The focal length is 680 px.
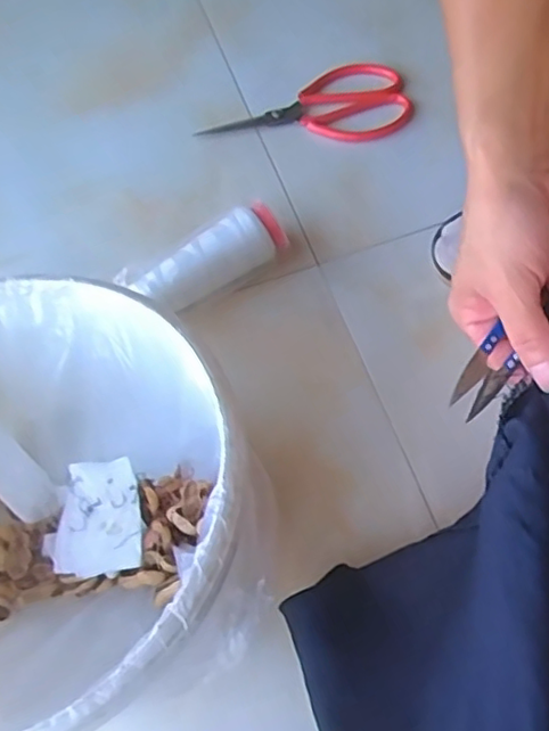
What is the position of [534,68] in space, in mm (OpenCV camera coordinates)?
(125, -142, 315)

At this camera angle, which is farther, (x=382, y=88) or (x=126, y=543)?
(x=382, y=88)

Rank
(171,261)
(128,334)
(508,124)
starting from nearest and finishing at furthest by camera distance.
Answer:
(508,124), (128,334), (171,261)

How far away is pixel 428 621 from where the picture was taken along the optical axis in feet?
1.071

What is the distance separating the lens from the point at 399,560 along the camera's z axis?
0.376 meters

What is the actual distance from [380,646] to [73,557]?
18.0 centimetres

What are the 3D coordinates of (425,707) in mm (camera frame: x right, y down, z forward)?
(65, 147, 292)

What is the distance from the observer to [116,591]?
16.08 inches

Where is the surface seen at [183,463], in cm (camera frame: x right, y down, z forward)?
(-5.3, 5.9, 42.0)

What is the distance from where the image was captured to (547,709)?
0.241 metres

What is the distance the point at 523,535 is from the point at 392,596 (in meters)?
0.105

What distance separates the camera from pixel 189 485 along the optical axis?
1.355ft

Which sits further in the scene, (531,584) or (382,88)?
(382,88)

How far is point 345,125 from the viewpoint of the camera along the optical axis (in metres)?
0.604

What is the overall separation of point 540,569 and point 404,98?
0.466 metres

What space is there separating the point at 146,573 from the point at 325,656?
0.374 ft

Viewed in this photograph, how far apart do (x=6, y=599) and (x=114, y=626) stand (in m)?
0.081

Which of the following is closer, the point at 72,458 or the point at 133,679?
the point at 133,679

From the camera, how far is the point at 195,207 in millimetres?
589

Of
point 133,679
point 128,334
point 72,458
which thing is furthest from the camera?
point 72,458

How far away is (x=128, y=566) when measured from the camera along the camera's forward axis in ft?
1.311

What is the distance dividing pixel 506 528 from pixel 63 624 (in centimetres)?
24.4

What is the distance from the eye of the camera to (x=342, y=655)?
0.349m
